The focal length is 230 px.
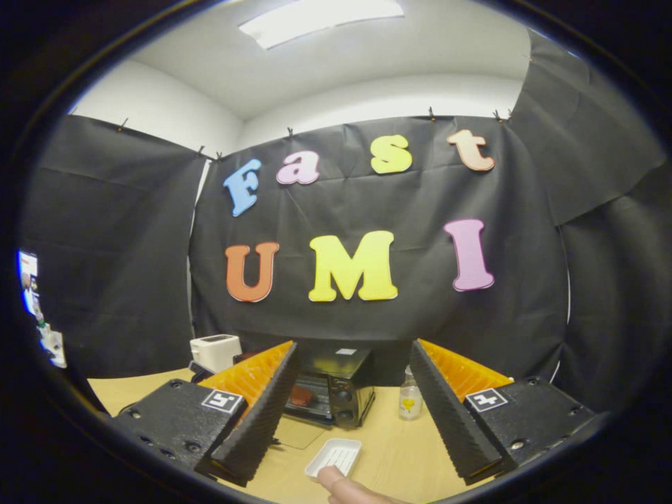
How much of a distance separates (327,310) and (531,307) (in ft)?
2.685

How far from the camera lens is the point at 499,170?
75.3 cm

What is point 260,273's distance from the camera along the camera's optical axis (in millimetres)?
984

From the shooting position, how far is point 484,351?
62.9 cm

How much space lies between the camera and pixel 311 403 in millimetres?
495

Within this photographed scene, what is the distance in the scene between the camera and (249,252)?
104.0 cm

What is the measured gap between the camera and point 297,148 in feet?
3.662

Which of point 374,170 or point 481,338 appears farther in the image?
point 374,170

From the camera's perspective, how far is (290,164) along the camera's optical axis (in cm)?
109.0

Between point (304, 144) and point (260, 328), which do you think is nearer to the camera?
point (260, 328)

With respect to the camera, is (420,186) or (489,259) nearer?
(489,259)

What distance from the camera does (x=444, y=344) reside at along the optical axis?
696mm

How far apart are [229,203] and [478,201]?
1.270 m

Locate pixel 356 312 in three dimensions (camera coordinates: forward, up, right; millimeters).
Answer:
(828, -262, 77)

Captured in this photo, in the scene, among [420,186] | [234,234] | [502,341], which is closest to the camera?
[502,341]

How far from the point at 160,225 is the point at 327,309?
39.41 inches

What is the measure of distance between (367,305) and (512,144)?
1138 millimetres

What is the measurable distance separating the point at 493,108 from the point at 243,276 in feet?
6.092

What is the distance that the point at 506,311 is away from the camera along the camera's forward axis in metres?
0.635

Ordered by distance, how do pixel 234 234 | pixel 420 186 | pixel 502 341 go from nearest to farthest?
pixel 502 341 → pixel 420 186 → pixel 234 234

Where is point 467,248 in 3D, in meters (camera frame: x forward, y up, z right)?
(0.753, 0.016, 0.496)

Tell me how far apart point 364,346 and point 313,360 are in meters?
0.323

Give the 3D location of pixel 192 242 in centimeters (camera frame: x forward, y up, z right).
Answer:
(116.0, 6.9, -86.9)
